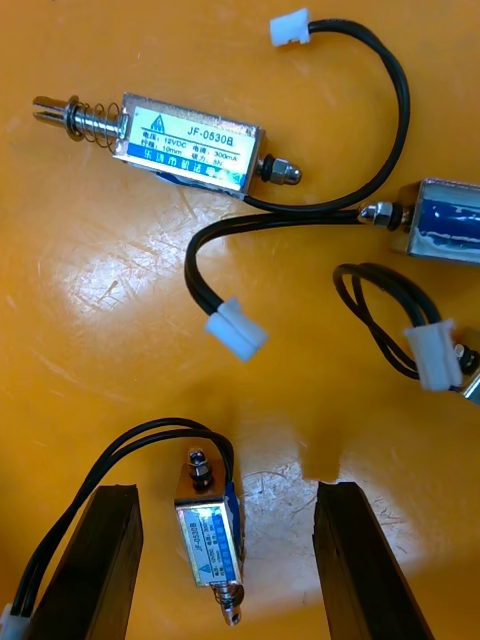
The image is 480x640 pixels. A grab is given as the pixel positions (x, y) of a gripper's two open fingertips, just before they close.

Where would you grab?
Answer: [[163, 540], [285, 527]]

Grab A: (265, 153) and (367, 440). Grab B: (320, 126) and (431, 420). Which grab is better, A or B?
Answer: B

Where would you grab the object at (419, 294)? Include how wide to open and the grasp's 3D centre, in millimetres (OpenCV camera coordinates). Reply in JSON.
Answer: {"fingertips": [[335, 373], [470, 285]], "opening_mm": 31, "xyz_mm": [34, 4, 78]}

